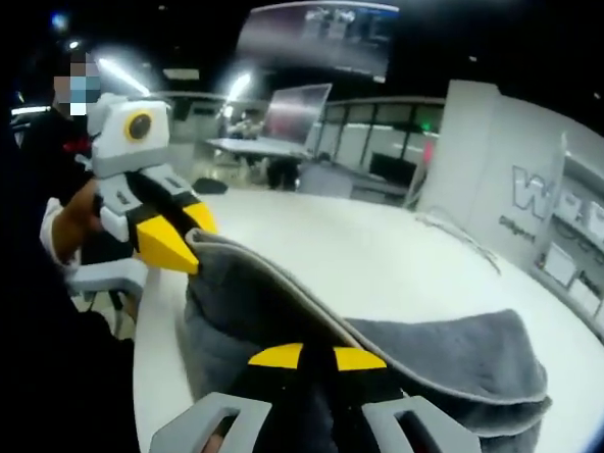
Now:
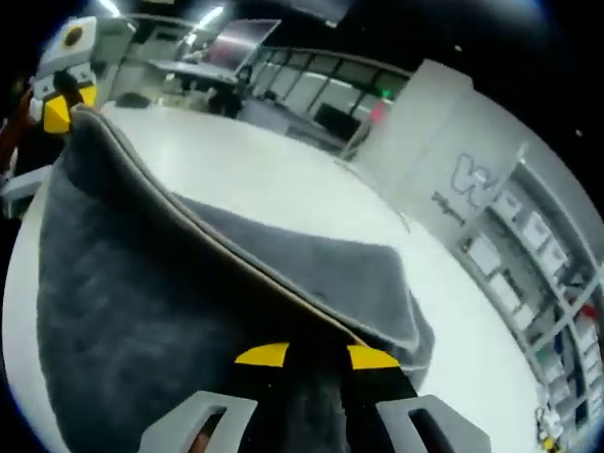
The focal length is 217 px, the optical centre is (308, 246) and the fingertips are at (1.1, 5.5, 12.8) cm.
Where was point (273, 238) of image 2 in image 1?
[427, 335]
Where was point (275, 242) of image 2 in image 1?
[429, 339]
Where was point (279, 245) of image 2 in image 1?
[433, 342]
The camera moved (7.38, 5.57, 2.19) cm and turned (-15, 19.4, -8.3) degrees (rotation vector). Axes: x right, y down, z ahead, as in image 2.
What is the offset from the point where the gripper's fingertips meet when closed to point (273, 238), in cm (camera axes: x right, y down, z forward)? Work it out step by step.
In image 1: (427, 335)
Lens distortion: too large to triangulate
Depth by eye ≈ 19.3 cm
Right of the camera = (x - centre x) · depth / focal length = (273 - 308) · 19.3 / 217 = -3.1 cm
Down from the camera = (y - centre y) · depth / focal length = (238 - 246) · 19.3 / 217 = -0.7 cm
From the fingertips = (right, down, depth) - fingertips = (-3.1, -0.7, 19.3) - (1.1, 5.5, 12.8) = (-4.2, -6.2, 6.5) cm
Is that point where the fingertips would close? no
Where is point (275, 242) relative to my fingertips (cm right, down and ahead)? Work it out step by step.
In image 1: (429, 339)
Lens distortion: too large to triangulate
Depth by eye ≈ 19.0 cm
Right of the camera = (x - centre x) · depth / focal length = (275 - 308) · 19.0 / 217 = -2.9 cm
Down from the camera = (y - centre y) · depth / focal length = (242 - 246) · 19.0 / 217 = -0.4 cm
From the fingertips = (right, down, depth) - fingertips = (-2.9, -0.4, 19.0) - (1.1, 5.5, 12.8) = (-4.0, -5.9, 6.2) cm
Is that point where the fingertips would close? no
